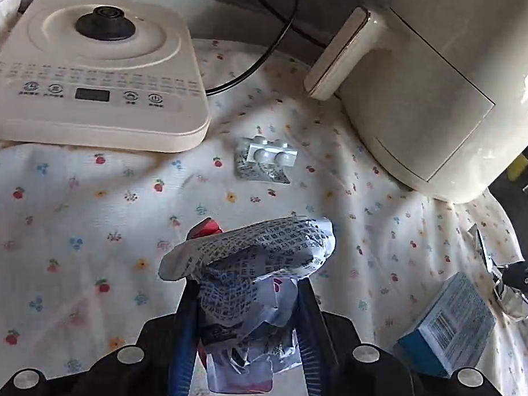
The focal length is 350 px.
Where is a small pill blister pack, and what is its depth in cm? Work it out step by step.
Location: (266, 160)
Edges: (258, 180), (269, 140)
Span in pixels = √((269 - 258)² + (180 - 140)²) = 41 px
Physical span ≈ 3.1 cm
Distance from the camera = focal length × physical span / span in pixels = 350 × 3.1 / 41 = 26.5 cm
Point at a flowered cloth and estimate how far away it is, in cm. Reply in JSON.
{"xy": [17, 235], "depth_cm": 16.0}
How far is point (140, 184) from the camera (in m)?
0.209
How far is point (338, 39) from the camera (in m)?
0.312
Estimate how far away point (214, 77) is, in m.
0.320
